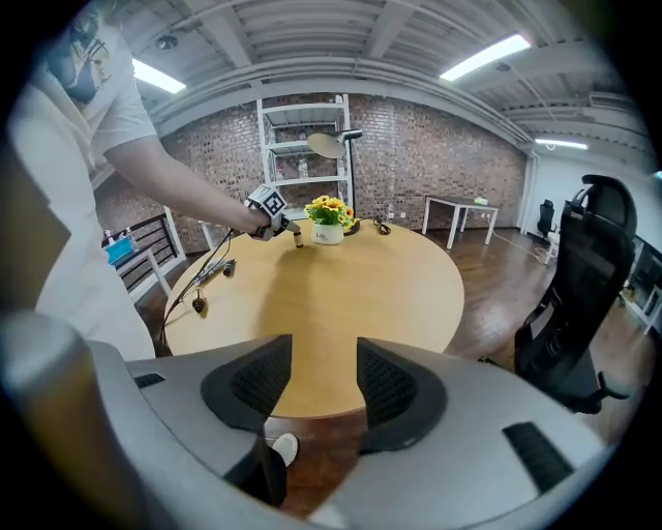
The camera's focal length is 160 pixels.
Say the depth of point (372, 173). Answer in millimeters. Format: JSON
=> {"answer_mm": 2280}
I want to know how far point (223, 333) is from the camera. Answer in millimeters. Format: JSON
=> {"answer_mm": 253}
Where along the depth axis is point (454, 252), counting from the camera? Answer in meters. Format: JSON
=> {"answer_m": 2.045}
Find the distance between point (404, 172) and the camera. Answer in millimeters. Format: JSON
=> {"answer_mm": 2289}
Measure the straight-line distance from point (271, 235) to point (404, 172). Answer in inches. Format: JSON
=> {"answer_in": 107.2}
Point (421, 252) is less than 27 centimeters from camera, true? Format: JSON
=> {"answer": false}
